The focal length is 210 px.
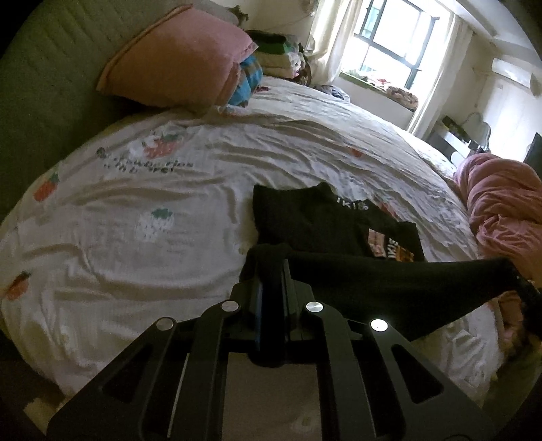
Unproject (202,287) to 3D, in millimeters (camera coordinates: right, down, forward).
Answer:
(-85, 88, 240)

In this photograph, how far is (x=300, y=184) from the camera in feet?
1.50

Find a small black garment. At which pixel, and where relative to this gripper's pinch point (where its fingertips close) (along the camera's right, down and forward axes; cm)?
(314,221), offset (8.0, -2.6, 24.4)

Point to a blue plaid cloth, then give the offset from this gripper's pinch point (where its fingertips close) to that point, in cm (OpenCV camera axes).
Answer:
(248,80), offset (-8.6, -56.9, 56.2)

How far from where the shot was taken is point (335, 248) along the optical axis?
0.33 m

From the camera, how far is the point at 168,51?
43.6 centimetres

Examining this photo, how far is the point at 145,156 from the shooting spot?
40.4cm

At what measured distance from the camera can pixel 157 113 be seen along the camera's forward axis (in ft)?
1.71

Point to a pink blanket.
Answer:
(505, 203)

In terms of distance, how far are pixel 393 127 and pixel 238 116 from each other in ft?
4.78

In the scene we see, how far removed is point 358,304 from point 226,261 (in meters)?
0.19

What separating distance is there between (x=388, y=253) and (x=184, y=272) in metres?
0.36

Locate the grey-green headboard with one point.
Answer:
(43, 85)

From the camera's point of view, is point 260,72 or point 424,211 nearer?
point 424,211

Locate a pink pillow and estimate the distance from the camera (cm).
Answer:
(176, 64), 45.6 cm

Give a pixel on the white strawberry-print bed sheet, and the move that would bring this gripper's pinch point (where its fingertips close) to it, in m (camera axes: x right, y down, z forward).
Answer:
(169, 203), offset (-0.173, -0.057, 0.198)

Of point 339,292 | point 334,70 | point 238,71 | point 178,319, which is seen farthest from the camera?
point 334,70

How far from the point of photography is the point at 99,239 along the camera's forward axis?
0.24 metres

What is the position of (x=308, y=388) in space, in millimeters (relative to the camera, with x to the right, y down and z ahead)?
(43, 198, 178)

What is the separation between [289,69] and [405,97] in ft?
6.30

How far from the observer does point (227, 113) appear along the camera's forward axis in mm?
566

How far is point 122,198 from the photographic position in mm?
300

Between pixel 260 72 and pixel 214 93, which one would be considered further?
pixel 260 72
